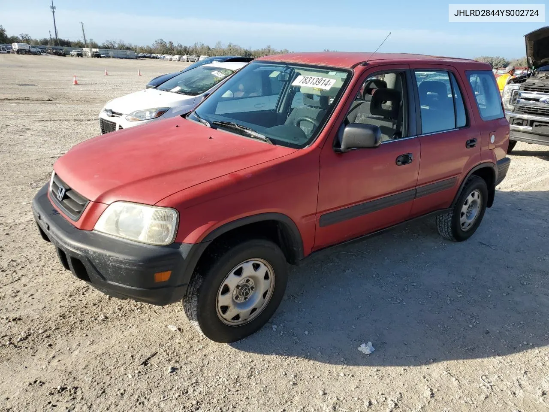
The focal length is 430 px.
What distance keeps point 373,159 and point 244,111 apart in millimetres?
1179

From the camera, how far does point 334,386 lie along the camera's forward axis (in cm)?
270

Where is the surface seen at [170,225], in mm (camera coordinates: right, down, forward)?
(-602, 113, 2451)

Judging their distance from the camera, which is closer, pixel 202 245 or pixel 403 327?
pixel 202 245

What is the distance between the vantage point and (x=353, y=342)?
3115 millimetres

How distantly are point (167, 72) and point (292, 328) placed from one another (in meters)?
33.3

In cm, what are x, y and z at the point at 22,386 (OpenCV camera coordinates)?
(-148, 106, 249)

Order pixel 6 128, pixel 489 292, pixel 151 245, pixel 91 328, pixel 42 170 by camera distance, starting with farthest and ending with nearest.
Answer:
pixel 6 128 > pixel 42 170 > pixel 489 292 > pixel 91 328 > pixel 151 245

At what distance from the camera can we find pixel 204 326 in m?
2.80

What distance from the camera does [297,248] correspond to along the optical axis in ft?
10.4

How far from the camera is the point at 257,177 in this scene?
9.04 feet

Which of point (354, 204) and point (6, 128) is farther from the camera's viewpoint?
point (6, 128)

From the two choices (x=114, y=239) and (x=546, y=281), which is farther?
(x=546, y=281)

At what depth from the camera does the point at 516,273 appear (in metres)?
4.30

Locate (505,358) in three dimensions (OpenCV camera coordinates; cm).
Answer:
(167, 111, 307)

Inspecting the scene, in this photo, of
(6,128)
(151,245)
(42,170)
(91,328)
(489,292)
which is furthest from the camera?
(6,128)

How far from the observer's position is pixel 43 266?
12.2 feet

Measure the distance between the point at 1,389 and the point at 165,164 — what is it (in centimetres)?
163

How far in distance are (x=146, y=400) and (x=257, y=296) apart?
3.16 feet

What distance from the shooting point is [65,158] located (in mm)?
3215

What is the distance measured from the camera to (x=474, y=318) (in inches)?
138

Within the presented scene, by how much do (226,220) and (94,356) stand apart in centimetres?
126

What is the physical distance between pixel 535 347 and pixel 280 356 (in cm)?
196
